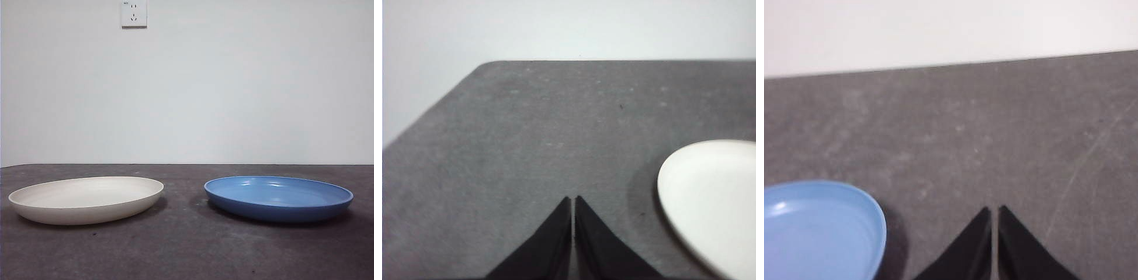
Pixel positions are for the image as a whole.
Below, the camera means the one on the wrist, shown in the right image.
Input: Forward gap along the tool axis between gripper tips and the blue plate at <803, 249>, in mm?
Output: It's 136 mm.
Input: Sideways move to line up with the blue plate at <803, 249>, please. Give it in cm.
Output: Should be 16 cm left.
